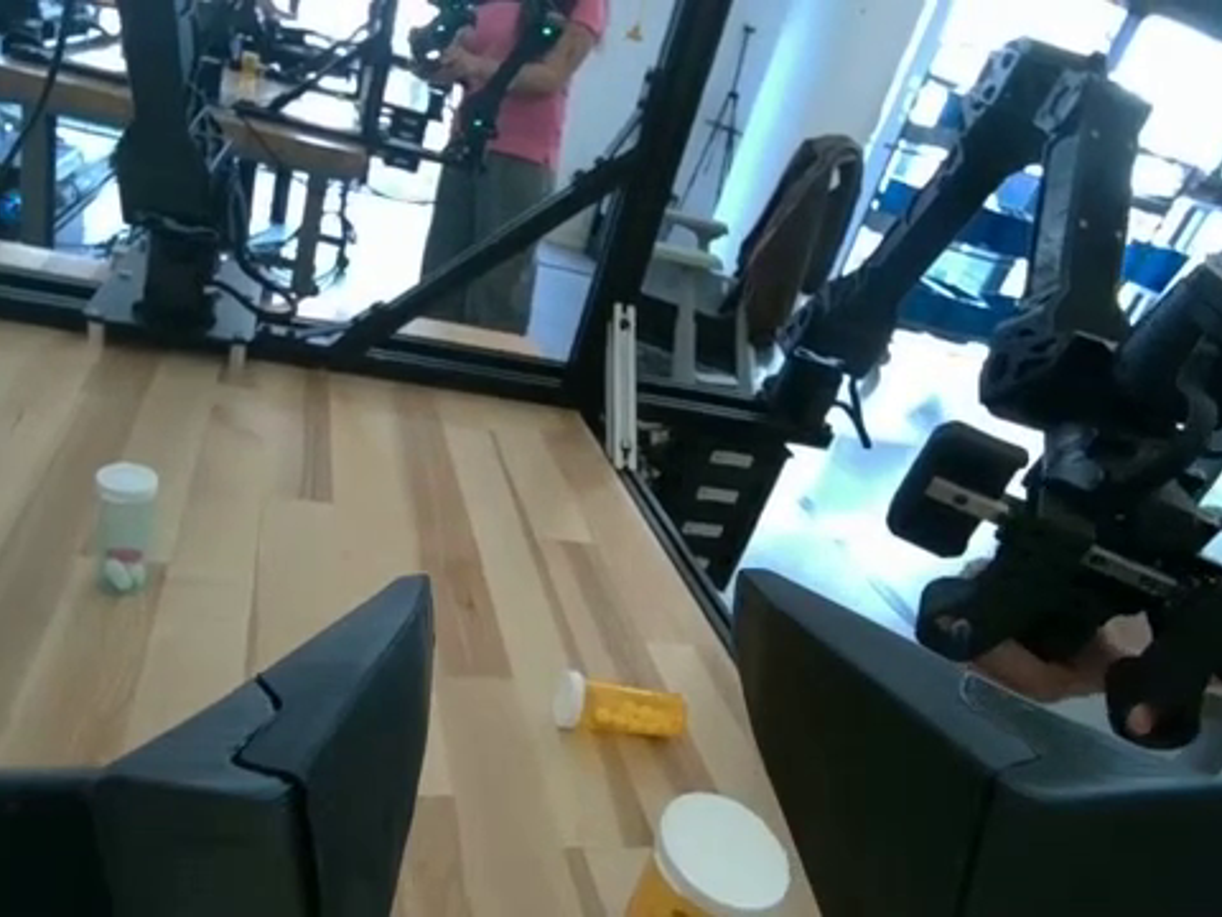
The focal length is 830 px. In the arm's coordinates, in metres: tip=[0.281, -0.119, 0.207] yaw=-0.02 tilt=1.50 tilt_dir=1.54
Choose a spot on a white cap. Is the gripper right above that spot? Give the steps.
White cap: pixel (721, 857)
Going straight down, the gripper lands: below the image
Error right in the image ≈ 0.105 m
Error up in the image ≈ 0.108 m
Image right, in the arm's axes = (cos(yaw), sin(yaw)) = (cos(-0.02), sin(-0.02)) = (1.000, -0.020)
Image up, in the arm's axes = (-sin(yaw), cos(yaw)) = (0.020, 1.000)
Move = error right × image right + error up × image up = 0.105 × (1.000, -0.020) + 0.108 × (0.020, 1.000) = (0.107, 0.106) m
Target = tip + move = (0.281, -0.119) + (0.107, 0.106) = (0.388, -0.013) m
Length of the move = √(0.107² + 0.106²) = 0.151 m
Lined up (within 0.02 m)? 0.151 ≥ 0.02, so no
